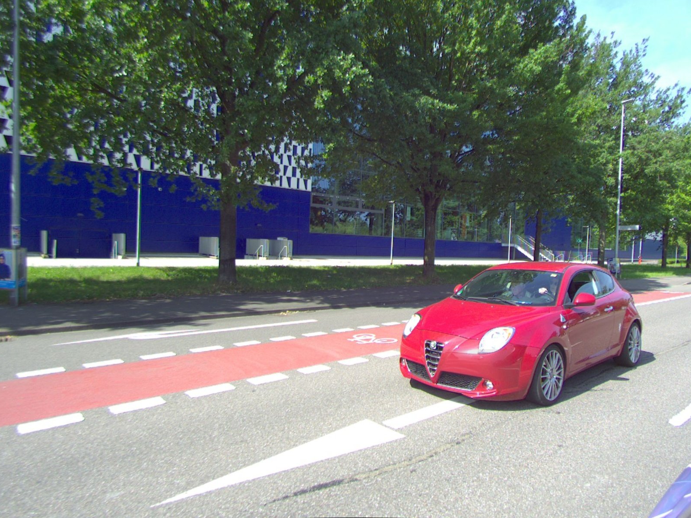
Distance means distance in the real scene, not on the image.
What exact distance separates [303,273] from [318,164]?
18.1 feet

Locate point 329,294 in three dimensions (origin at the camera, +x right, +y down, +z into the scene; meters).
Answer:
(-0.53, 1.13, 14.37)

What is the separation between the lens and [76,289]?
12.3 metres

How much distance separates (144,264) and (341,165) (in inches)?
411

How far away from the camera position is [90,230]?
2388 centimetres

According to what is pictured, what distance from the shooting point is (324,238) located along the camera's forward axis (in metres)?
33.4

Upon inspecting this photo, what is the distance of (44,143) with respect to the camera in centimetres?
1239

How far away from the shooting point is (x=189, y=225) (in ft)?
88.7

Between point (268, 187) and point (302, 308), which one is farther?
point (268, 187)

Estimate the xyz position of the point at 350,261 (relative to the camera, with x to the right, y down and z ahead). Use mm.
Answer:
(319, 161, 28846)

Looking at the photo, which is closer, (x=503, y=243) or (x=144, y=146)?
(x=144, y=146)

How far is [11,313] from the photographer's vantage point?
9130 mm

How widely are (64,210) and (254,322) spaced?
1917 cm

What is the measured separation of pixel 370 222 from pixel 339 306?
1688 inches

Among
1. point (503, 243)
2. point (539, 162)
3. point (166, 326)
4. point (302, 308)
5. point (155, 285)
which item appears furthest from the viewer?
point (503, 243)

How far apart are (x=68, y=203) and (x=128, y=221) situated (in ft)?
9.85

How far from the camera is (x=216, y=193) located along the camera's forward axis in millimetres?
13154

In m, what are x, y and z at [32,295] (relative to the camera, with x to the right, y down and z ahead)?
(-7.86, 0.87, 11.01)

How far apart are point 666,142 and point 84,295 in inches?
1319

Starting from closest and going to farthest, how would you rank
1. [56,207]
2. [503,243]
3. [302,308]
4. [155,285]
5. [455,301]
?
[455,301] → [302,308] → [155,285] → [56,207] → [503,243]

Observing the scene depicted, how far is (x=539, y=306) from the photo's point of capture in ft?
15.1

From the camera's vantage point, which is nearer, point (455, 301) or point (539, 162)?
point (455, 301)

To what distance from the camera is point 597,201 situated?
25.3 metres
